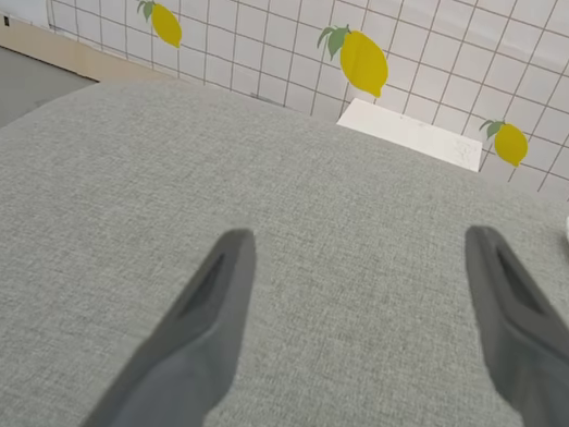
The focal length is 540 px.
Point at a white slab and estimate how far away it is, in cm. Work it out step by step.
Pixel: (415, 132)
Edge pixels: (345, 110), (480, 156)
Apparent size = sqrt((480 - 345)^2 + (156 - 110)^2) = 143 px
Real size: about 21.1 cm
Distance from the camera = focal length * real size / apparent size = 540 * 21.1 / 143 = 79.7 cm
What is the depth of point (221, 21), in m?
0.832
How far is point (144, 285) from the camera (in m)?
0.203
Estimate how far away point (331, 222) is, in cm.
25.6
